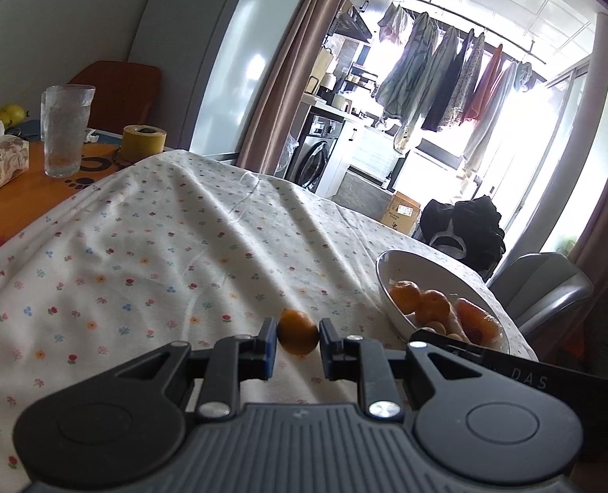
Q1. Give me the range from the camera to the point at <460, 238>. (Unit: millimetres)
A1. 1141

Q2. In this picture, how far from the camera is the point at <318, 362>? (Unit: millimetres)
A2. 209

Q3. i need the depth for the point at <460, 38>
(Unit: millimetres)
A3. 1608

